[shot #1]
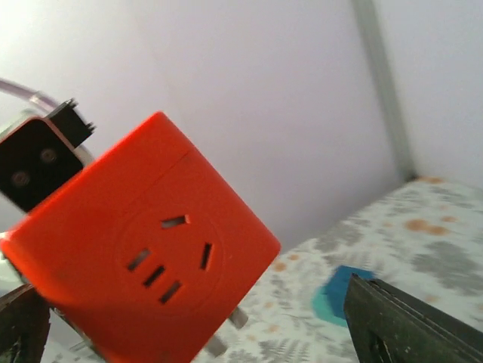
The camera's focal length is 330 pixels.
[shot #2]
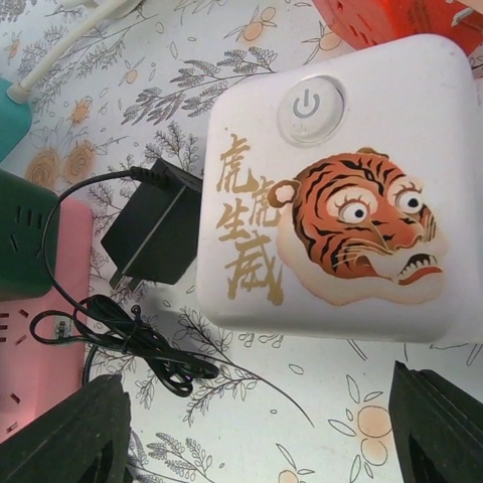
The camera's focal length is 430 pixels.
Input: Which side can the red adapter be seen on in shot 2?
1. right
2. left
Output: 1
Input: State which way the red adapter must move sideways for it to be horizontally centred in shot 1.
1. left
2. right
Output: 2
